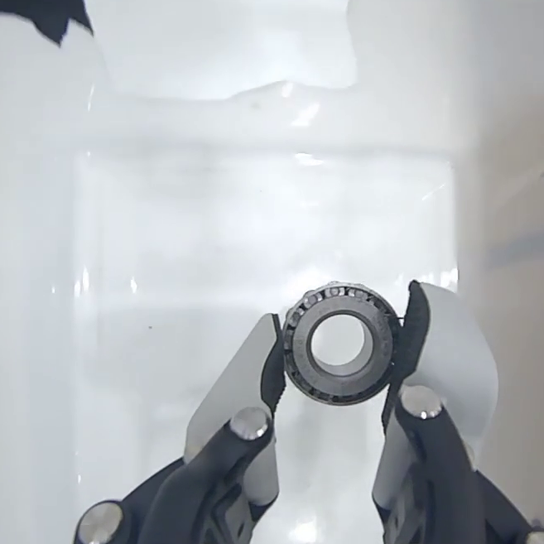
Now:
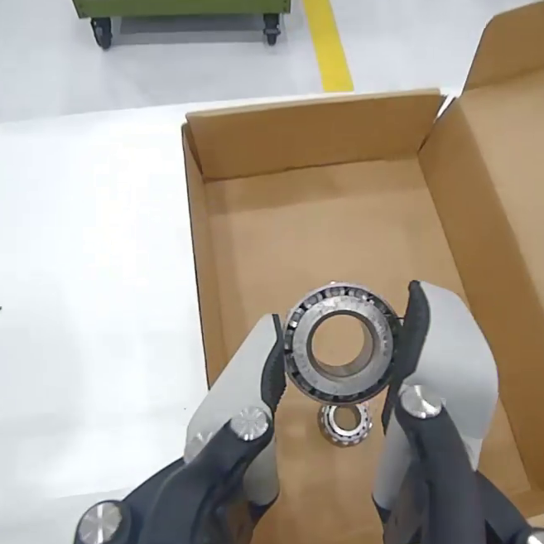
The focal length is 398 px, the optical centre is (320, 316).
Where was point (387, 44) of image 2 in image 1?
out of view
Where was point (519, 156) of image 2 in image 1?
out of view
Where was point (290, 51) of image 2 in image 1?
out of view
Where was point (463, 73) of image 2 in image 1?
out of view
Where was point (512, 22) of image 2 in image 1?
out of view
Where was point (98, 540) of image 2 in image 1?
on the gripper
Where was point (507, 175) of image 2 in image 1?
out of view
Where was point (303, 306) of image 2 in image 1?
moved
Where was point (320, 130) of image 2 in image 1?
out of view
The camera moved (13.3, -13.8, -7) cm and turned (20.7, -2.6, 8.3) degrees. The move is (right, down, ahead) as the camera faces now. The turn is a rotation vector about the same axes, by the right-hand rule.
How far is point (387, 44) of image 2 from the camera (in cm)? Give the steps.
Same point in image 1: out of view, so can't triangulate
Depth by eye ~ 132.6 cm
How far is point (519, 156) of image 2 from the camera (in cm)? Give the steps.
Same point in image 1: out of view, so can't triangulate
Depth by eye ~ 28.5 cm
